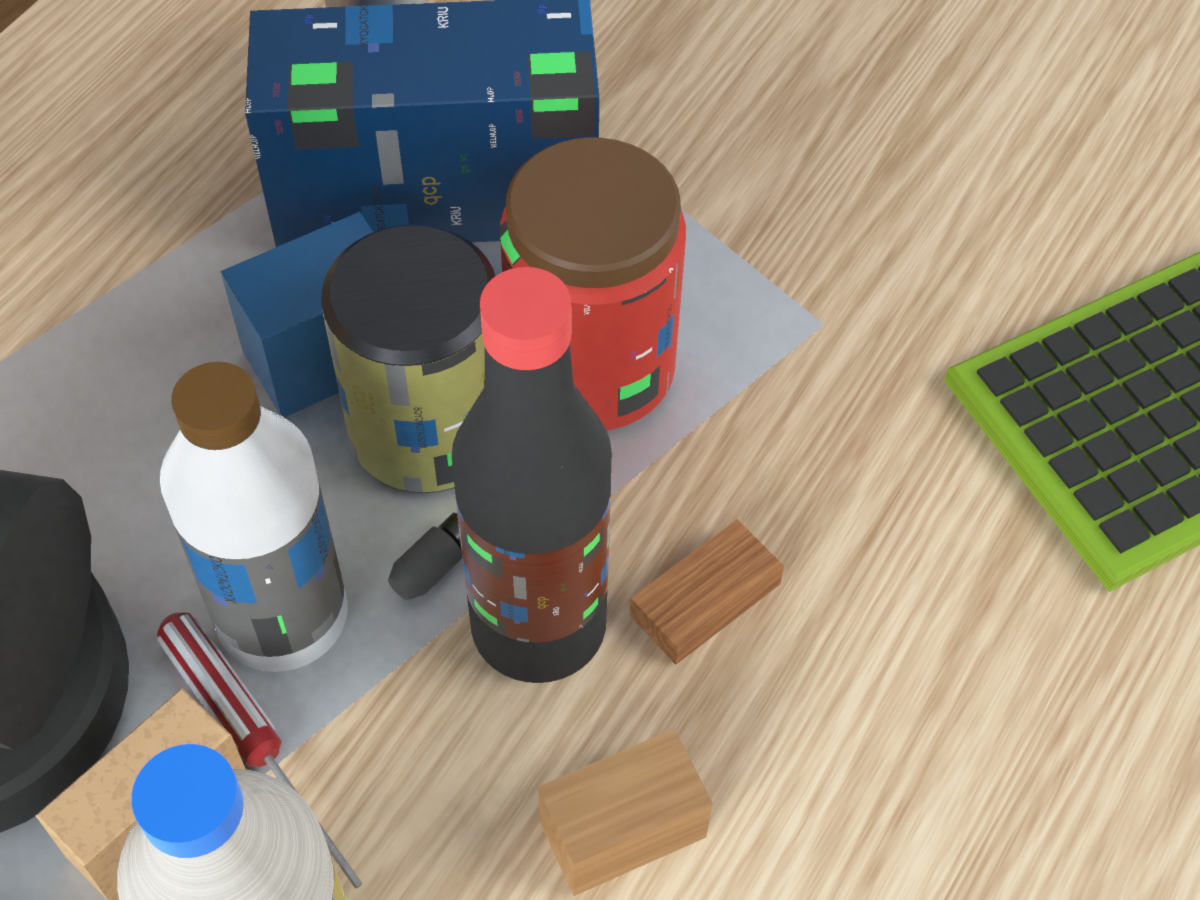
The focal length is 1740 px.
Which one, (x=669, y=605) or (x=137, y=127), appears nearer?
(x=669, y=605)

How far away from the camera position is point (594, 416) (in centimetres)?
64.0

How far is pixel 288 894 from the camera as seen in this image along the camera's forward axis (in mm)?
538

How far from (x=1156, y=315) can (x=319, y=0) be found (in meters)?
0.483

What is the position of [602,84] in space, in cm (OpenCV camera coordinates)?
(0.1, -19.8, 94.0)

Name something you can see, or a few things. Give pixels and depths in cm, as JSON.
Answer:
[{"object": "bottle", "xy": [532, 489], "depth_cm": 62.4}]

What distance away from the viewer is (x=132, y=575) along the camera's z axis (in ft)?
2.546

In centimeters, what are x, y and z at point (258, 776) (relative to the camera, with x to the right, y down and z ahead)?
(-11.0, 10.6, 56.2)

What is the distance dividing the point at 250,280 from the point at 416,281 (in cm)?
10.0

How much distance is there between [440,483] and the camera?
31.12 inches

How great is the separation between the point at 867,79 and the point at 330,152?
30.7cm

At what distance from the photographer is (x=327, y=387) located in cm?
82.1

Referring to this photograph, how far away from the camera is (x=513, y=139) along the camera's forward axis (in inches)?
32.18

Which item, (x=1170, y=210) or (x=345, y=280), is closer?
(x=345, y=280)

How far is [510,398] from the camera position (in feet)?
1.947

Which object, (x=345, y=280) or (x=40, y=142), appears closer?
(x=345, y=280)

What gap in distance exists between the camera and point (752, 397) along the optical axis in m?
0.832

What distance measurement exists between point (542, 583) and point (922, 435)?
23.6cm
